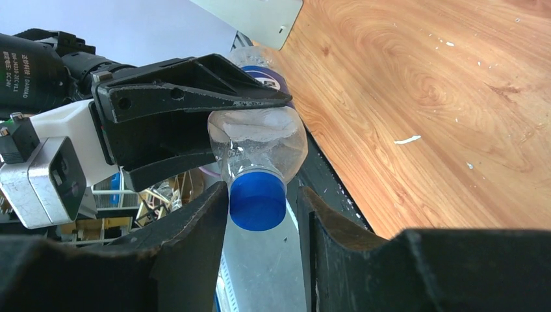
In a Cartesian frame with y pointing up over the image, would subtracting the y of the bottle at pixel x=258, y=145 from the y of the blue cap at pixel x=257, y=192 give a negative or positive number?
negative
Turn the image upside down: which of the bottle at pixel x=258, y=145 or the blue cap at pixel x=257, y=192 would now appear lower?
the bottle
